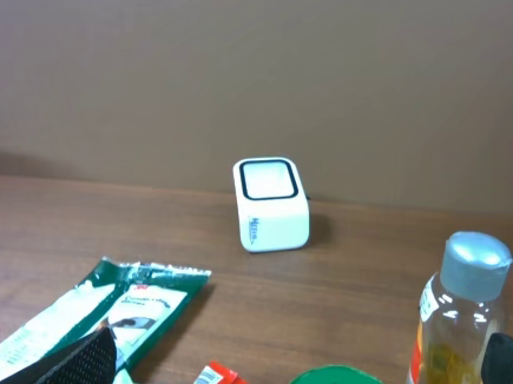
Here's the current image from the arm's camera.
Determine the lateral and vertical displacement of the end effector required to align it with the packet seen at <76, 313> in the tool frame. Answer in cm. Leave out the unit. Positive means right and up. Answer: -21.4, -16.8
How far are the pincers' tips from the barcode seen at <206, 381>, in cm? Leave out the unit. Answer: 19.5
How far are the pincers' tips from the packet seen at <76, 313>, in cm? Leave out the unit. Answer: 34.7
